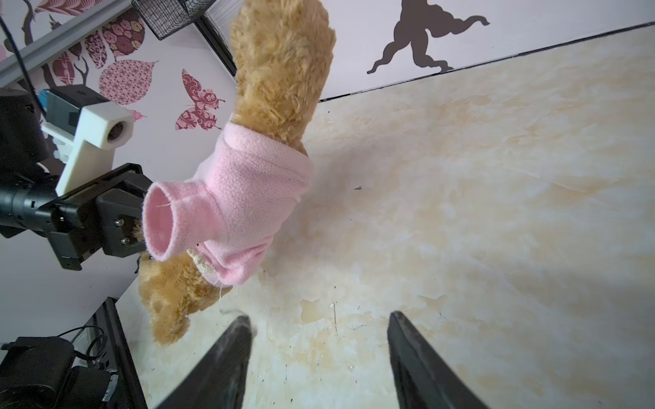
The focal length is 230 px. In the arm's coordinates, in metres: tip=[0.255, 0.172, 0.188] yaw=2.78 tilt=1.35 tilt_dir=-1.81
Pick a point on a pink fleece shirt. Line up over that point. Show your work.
Pink fleece shirt: pixel (217, 215)
Spot straight below the gripper: (414, 400)
Error right in the picture ≈ -0.080 m
Error up in the picture ≈ 0.086 m
Picture right, in the arm's axes = (cos(yaw), sin(yaw)) = (cos(2.78), sin(2.78)) = (-0.935, 0.354)
Picture up, in the arm's axes = (-sin(yaw), cos(yaw)) = (-0.354, -0.935)
Move = error right × picture right + error up × picture up = -0.080 × (-0.935, 0.354) + 0.086 × (-0.354, -0.935) = (0.044, -0.109) m
Target = tip + move = (0.255, 0.172) + (0.044, -0.109) = (0.299, 0.063) m
Distance to move = √(0.044² + (-0.109)²) = 0.118 m
Already lined up (within 0.02 m)? 0.118 ≥ 0.02, so no
